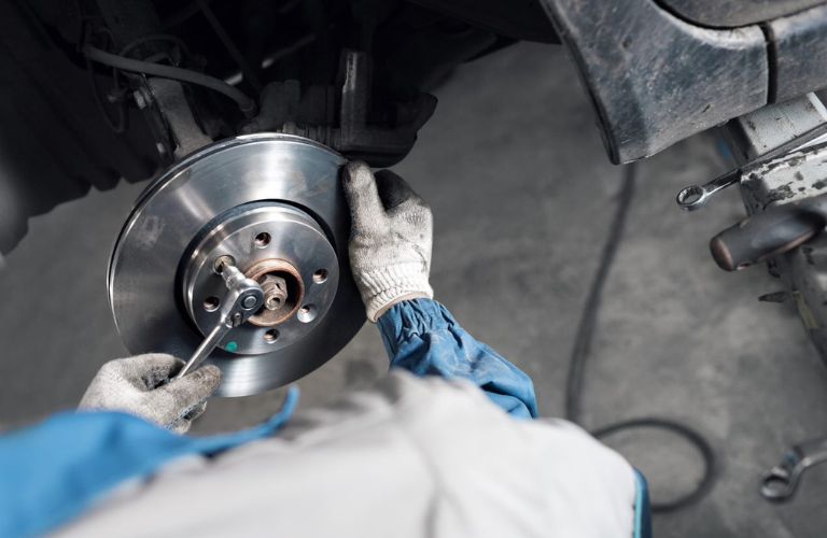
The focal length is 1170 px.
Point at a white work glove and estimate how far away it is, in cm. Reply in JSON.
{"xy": [387, 239], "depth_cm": 125.6}
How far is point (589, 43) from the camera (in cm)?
103.2
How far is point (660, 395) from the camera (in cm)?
180.0
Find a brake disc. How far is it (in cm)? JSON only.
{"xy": [261, 240], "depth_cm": 121.2}
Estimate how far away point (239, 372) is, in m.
1.31
